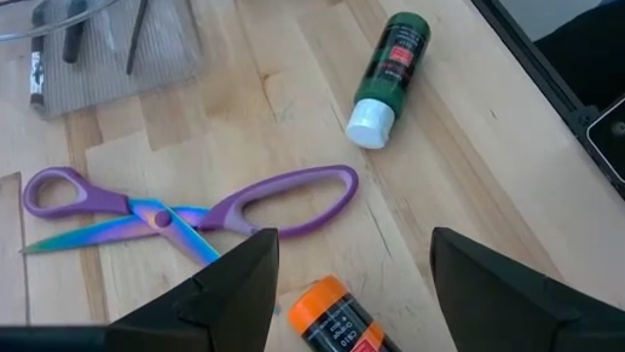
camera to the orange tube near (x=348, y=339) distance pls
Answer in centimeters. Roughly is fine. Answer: 18cm.
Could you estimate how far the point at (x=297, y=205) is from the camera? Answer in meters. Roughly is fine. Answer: 0.25m.
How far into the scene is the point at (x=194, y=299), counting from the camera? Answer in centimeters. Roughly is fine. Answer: 7cm.
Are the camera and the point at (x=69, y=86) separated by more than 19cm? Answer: Yes.
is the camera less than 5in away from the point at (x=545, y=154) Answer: No.
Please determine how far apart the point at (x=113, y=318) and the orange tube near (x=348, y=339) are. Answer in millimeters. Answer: 138mm.
